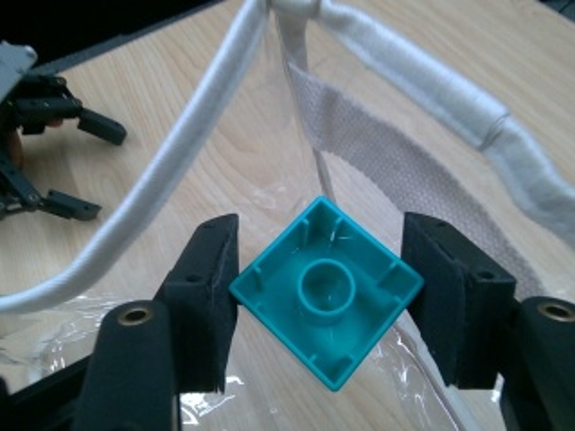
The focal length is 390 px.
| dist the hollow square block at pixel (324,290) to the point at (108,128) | 12.5 in |
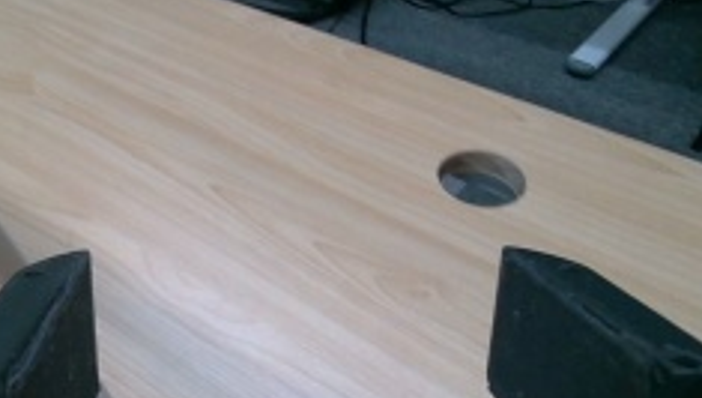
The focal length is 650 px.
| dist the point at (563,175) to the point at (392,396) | 7.2 in |
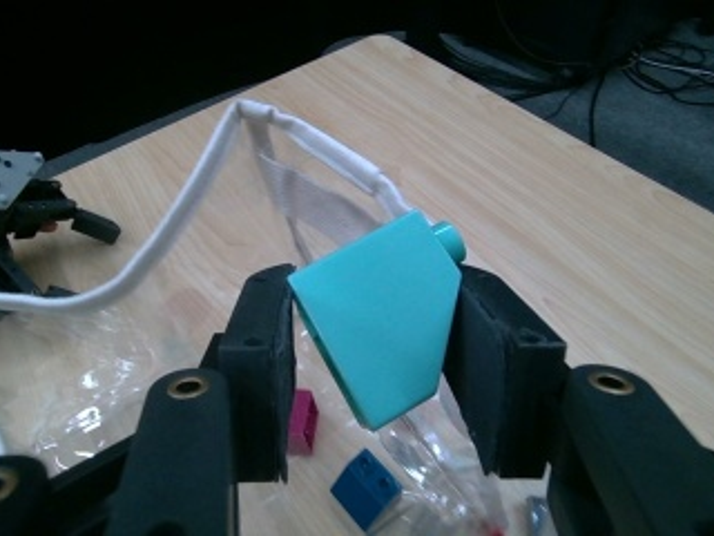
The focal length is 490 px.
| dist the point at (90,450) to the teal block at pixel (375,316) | 12.6 in |
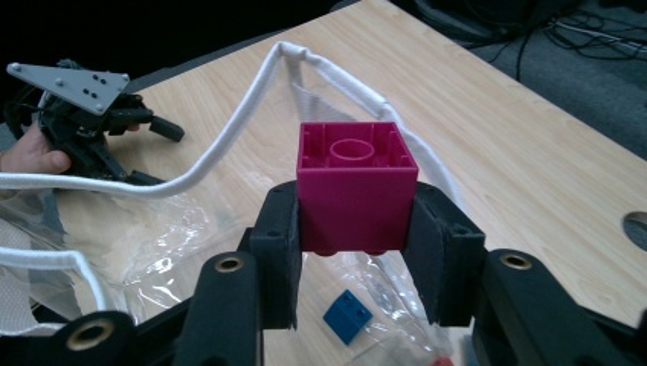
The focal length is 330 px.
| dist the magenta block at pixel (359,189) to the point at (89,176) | 14.4 in |
